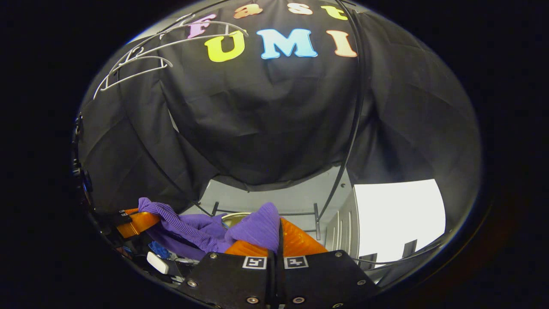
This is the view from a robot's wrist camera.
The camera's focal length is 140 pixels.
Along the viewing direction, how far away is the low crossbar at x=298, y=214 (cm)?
approximately 99.2 cm

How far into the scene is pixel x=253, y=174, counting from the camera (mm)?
approximately 1150 mm

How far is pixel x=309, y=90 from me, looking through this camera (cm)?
approximately 71.3 cm

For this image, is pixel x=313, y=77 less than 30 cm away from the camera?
no

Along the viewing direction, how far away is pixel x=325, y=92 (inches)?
approximately 28.1 in

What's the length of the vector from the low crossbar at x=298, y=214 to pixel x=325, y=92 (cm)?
approximately 102.3 cm

